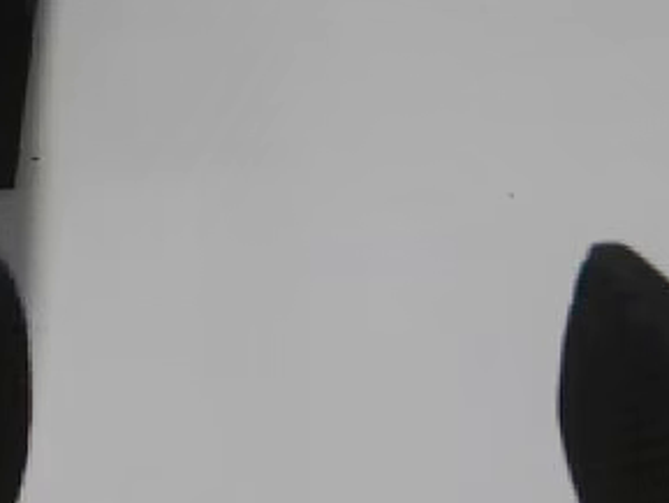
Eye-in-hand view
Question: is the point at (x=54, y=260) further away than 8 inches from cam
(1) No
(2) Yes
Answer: 2

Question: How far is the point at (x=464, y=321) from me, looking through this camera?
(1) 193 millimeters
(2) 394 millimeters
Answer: 2

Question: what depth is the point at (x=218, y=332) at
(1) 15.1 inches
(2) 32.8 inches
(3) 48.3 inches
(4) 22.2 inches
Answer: 1

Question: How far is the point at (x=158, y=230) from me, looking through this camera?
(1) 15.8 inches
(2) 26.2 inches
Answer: 1

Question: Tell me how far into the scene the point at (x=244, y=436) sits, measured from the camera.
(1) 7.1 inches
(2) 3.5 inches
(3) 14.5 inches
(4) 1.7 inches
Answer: 3

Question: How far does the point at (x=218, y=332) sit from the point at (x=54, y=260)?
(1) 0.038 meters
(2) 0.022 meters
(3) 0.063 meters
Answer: 3

